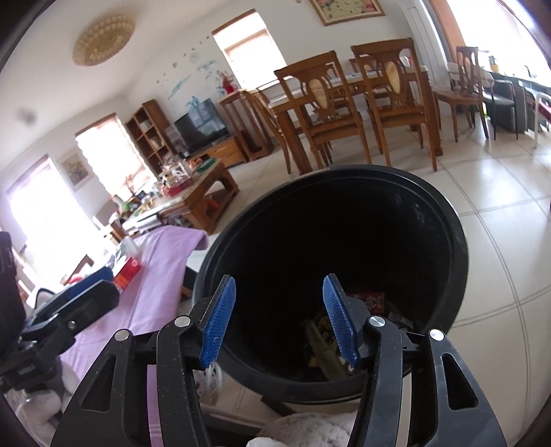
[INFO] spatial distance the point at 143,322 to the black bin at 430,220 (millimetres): 376
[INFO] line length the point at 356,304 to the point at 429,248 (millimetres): 177
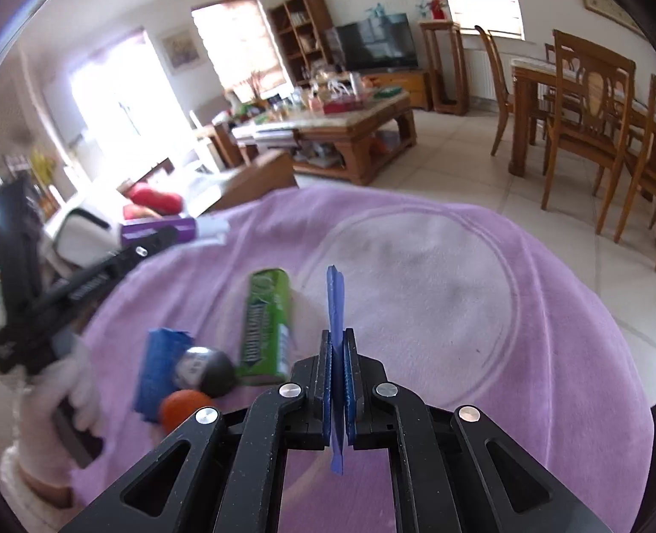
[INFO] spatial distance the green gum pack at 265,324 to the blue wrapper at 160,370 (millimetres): 86
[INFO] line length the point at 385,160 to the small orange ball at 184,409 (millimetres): 1800
